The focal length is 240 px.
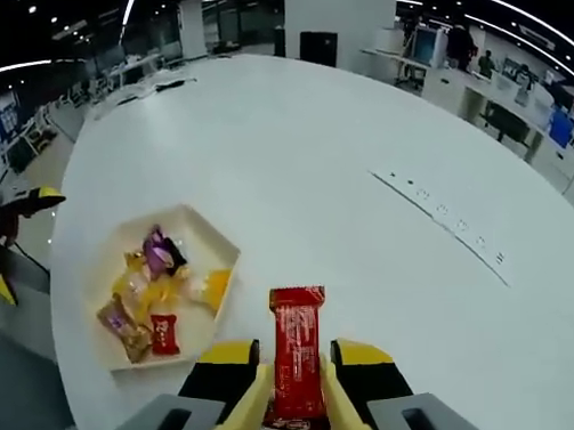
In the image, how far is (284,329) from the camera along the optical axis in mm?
128

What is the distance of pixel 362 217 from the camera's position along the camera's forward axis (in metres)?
0.321

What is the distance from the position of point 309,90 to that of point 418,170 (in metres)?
0.484

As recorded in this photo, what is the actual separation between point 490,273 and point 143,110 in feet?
3.548

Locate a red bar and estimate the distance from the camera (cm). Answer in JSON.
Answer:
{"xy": [297, 349], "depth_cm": 11.5}

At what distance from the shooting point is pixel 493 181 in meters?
0.394

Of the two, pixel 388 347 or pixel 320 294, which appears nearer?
pixel 320 294

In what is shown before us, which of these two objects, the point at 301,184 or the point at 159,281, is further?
the point at 301,184

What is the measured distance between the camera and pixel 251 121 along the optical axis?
0.546m

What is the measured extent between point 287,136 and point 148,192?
11.53 inches

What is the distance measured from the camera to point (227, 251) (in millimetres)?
260

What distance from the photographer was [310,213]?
32.8 centimetres

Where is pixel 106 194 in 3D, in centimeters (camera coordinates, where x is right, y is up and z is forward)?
(-36.4, 5.0, 38.7)

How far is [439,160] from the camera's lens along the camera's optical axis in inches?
17.19

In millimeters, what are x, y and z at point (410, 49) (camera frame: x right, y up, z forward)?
(1160, 1652, 1714)

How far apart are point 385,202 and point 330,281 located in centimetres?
16.1

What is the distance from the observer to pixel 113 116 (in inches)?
30.06

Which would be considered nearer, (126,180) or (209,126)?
(126,180)
